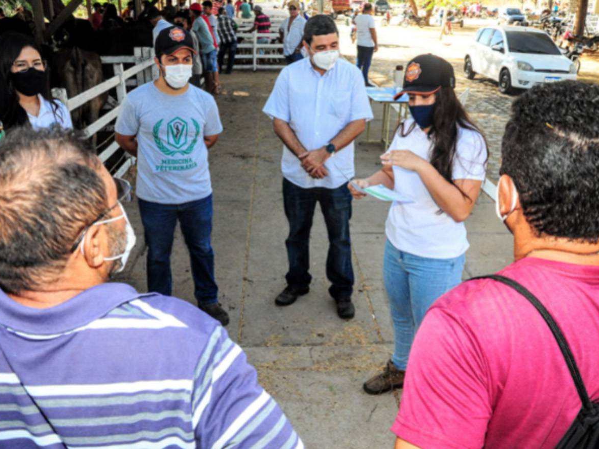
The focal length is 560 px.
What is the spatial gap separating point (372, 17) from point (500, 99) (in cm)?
405

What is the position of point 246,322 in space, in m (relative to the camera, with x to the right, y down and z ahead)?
(-0.40, 0.75, 4.29)

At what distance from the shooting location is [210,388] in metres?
1.21

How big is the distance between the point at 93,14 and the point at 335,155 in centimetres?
1848

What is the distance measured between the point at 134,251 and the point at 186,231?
163cm

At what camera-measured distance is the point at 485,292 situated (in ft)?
4.14

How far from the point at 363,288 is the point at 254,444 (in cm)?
364

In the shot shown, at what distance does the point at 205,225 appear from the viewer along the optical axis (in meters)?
4.01

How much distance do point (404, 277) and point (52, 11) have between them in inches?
530

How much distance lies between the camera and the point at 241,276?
498 centimetres

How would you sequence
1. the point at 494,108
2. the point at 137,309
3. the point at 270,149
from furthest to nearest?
the point at 494,108 > the point at 270,149 > the point at 137,309

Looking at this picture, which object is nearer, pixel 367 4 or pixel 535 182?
pixel 535 182

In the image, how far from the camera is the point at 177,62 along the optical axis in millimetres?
3760

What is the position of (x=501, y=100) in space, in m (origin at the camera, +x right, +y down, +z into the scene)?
(5.18, -3.18, 14.33)

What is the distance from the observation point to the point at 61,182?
47.6 inches

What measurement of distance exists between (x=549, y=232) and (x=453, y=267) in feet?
5.43

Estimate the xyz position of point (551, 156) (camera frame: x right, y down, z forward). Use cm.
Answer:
(57, -15, 126)

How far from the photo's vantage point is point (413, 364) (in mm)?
1293

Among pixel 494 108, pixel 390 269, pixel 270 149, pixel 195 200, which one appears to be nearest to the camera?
pixel 390 269

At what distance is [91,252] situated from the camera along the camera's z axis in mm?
1281

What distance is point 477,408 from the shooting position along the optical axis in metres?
1.23

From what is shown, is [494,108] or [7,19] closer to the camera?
[7,19]

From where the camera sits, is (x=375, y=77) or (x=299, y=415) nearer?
(x=299, y=415)
